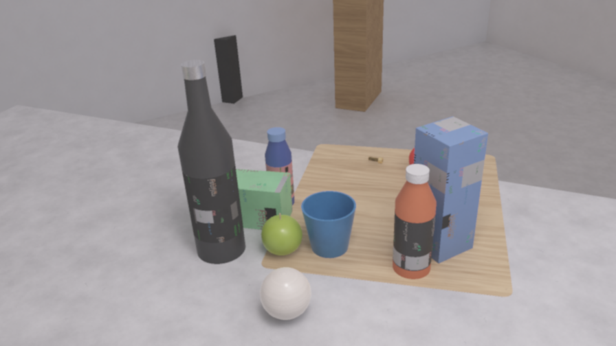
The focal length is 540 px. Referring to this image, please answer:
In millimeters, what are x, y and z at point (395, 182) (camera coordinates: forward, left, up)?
(999, -162, -17)

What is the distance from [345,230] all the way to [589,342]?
1.113ft

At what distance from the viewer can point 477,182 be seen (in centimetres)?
75.8

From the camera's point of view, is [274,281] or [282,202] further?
[282,202]

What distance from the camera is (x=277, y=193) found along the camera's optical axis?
84.3 cm

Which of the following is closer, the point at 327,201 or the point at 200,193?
the point at 200,193

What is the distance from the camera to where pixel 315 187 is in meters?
0.997

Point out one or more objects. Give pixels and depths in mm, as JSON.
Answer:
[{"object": "cup", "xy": [328, 231], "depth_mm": 780}, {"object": "bottle", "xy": [414, 224], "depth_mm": 720}, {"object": "ball", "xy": [285, 293], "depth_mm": 673}]

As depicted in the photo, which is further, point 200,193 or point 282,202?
point 282,202

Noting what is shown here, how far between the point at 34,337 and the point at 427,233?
0.534 m

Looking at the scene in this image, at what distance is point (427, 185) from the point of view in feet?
2.339

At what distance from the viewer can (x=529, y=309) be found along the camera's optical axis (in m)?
0.707

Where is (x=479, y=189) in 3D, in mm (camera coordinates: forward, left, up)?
(767, -243, -24)

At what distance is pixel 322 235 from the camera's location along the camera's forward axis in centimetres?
78.8

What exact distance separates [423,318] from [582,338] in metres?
0.190

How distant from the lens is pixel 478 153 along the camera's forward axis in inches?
28.81

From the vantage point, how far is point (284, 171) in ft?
2.966

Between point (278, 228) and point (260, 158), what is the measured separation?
32.9cm
